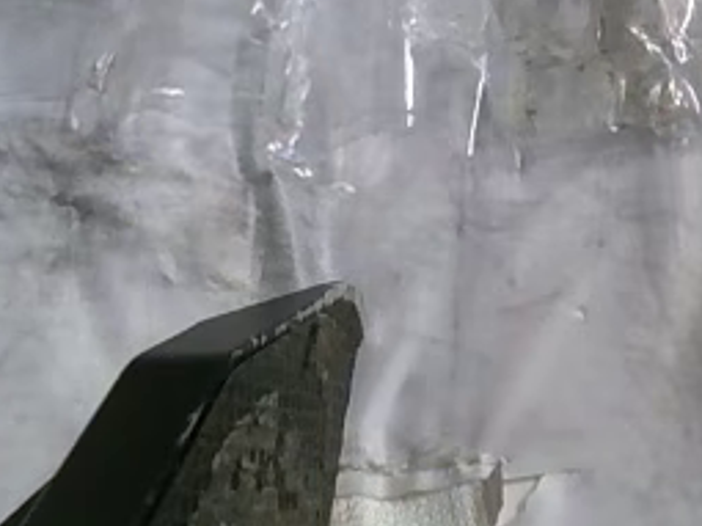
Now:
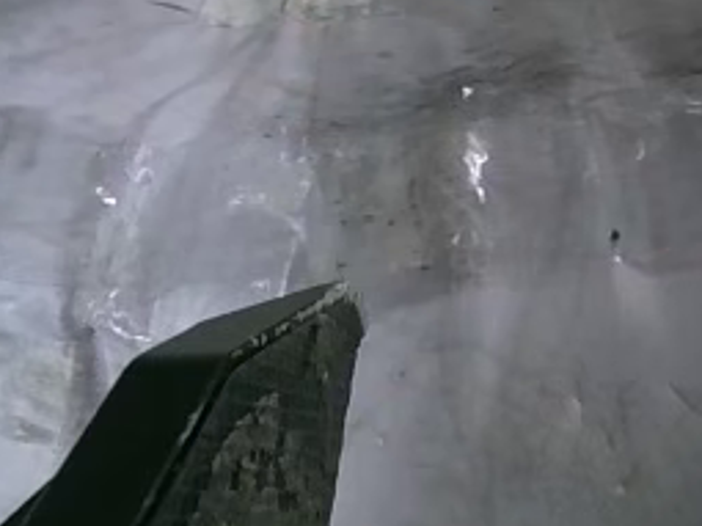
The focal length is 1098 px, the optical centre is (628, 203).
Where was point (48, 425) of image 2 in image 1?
[235, 275]
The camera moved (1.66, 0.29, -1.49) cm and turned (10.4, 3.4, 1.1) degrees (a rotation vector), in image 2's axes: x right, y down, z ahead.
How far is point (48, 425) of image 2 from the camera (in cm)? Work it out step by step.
Match in image 1: (235, 275)
Lens distortion: too large to triangulate
Depth ≈ 10.8 cm
